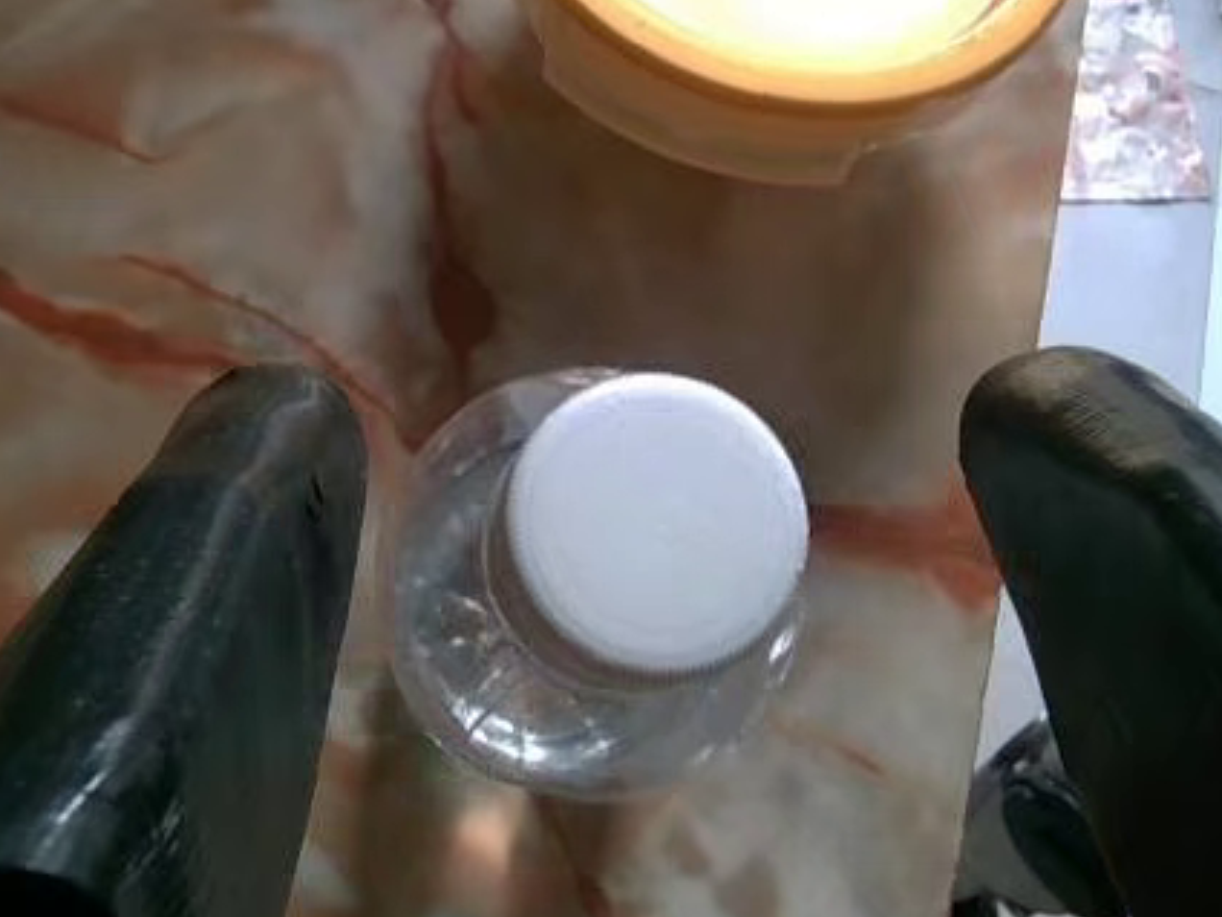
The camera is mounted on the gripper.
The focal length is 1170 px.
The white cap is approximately 3 cm in width.
